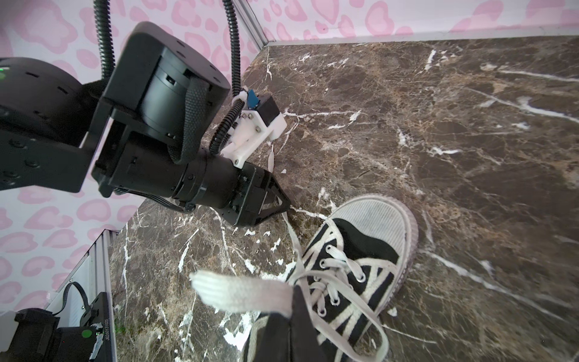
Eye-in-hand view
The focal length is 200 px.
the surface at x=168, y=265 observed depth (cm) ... 39
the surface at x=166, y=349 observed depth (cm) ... 31
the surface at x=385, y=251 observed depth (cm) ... 19
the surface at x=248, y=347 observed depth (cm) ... 18
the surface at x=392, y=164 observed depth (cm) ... 26
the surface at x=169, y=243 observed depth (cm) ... 42
